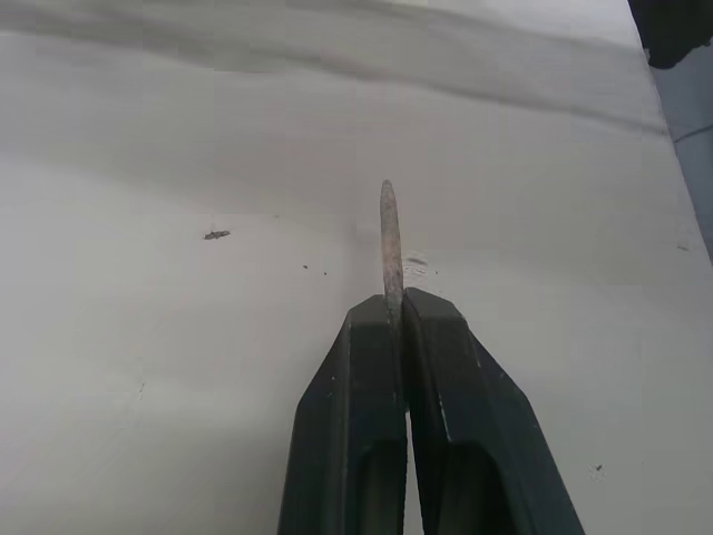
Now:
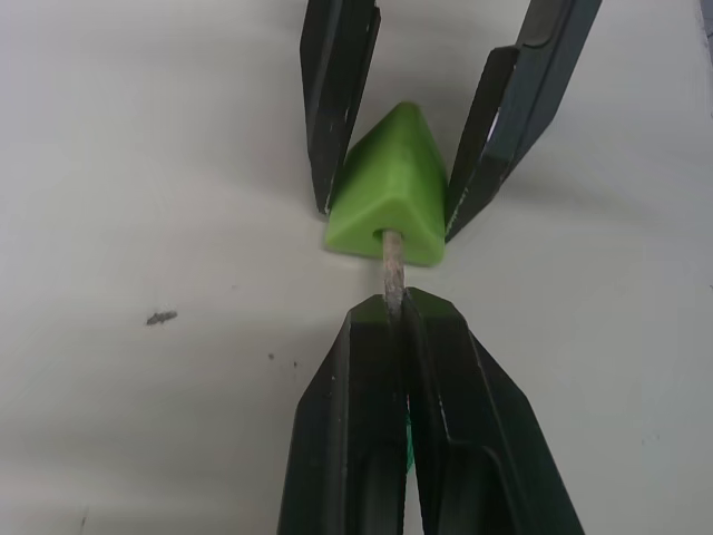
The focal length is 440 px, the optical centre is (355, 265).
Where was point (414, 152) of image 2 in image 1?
moved
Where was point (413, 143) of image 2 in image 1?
moved
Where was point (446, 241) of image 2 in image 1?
moved
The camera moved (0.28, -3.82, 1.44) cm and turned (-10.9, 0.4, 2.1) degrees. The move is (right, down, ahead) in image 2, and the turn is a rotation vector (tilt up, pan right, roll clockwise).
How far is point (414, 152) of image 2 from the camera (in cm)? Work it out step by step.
In image 1: it moved, so can't triangulate
Depth ≈ 10.5 cm
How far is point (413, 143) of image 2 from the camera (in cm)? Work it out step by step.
In image 1: it moved, so can't triangulate
Depth ≈ 10.6 cm
